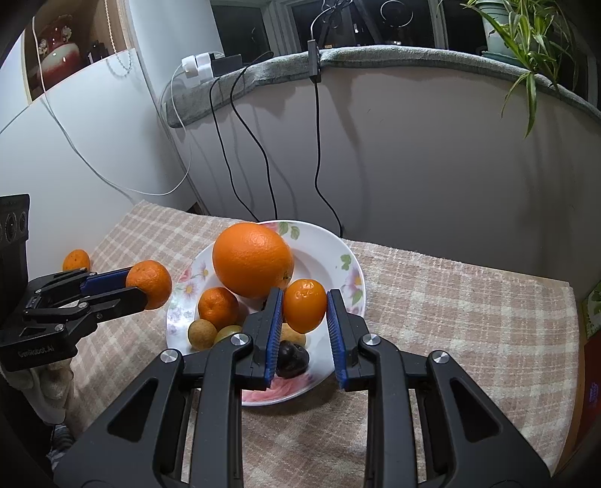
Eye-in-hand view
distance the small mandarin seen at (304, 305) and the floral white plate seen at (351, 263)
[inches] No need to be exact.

approx. 3 in

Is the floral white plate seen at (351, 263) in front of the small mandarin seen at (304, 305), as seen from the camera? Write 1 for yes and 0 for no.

0

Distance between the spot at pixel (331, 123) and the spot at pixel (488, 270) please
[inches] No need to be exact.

approx. 12 in

